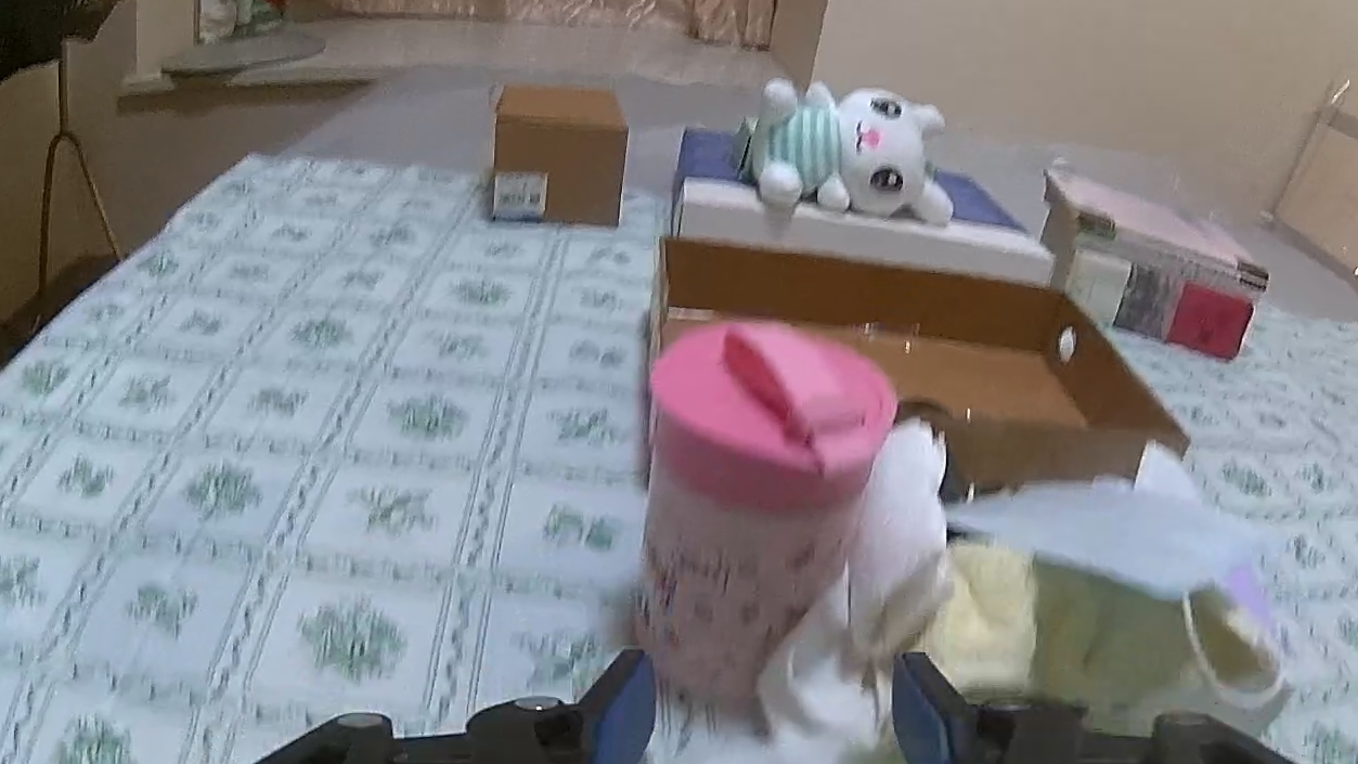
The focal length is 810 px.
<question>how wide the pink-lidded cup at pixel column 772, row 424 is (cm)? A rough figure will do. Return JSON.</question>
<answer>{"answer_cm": 8}</answer>
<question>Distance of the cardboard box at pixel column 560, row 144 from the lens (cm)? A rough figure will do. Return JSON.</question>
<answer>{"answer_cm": 67}</answer>
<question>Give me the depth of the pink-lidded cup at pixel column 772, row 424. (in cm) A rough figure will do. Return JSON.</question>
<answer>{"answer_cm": 28}</answer>
